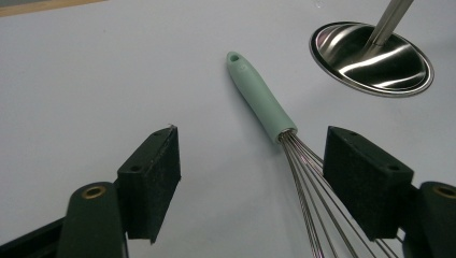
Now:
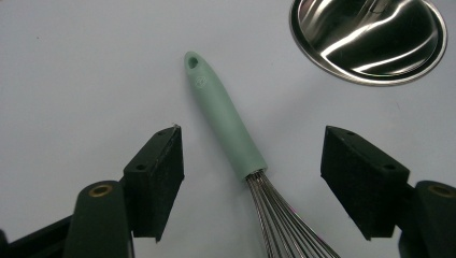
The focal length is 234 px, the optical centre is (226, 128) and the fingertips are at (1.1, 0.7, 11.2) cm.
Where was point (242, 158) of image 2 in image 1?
[274, 119]
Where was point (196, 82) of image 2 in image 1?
[238, 68]
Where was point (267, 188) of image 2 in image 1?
[299, 147]
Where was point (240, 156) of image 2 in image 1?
[273, 118]
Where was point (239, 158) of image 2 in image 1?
[272, 120]
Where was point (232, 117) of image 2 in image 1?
[266, 91]
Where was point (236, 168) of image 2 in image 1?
[268, 130]
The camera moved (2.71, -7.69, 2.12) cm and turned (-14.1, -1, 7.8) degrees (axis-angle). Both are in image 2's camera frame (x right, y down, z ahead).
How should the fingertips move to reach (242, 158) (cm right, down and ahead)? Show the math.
In image 1: (274, 119)
Lens distortion: small
Corrected for the turn = (274, 119) rotated by (14.1, 1, -7.8) degrees = (275, 52)
Shift in y = 52 - 158 = -106 px
Pixels from centre = 52 - 128 = -76 px
Depth = (focal length * move down - pixels from centre * move ahead) / shift = (234 * (-7.69) - (-76) * 2.12) / (-106) = (-1799.46 - (-161.12)) / (-106) = -1638.34 / (-106) = 15.5 cm
Right of the camera = (x - centre x) * depth / focal length = (242 - 226) * 15.5 / 234 = 1.1 cm
Down from the camera = (y - centre y) * depth / focal length = (158 - 128) * 15.5 / 234 = 2.0 cm
Offset = (right, down, depth) - fingertips = (1.1, 2.0, 15.5) - (1.1, 0.7, 11.2) = (0.0, 1.3, 4.3) cm
Between the fingers? no
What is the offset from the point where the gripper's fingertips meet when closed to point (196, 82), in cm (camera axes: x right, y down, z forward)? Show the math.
In image 1: (238, 68)
Lens distortion: small
Corrected for the turn = (238, 68) rotated by (14.1, 1, -7.8) degrees = (230, 0)
Shift in y = 0 - 82 = -82 px
Pixels from centre = 0 - 128 = -128 px
Depth = (focal length * move down - pixels from centre * move ahead) / shift = (234 * (-7.69) - (-128) * 2.12) / (-82) = (-1799.46 - (-271.36)) / (-82) = -1528.1 / (-82) = 18.6 cm
Right of the camera = (x - centre x) * depth / focal length = (196 - 226) * 18.6 / 234 = -2.4 cm
Down from the camera = (y - centre y) * depth / focal length = (82 - 128) * 18.6 / 234 = -3.7 cm
Offset = (right, down, depth) - fingertips = (-2.4, -3.7, 18.6) - (1.1, 0.7, 11.2) = (-3.5, -4.4, 7.4) cm
Between the fingers? no
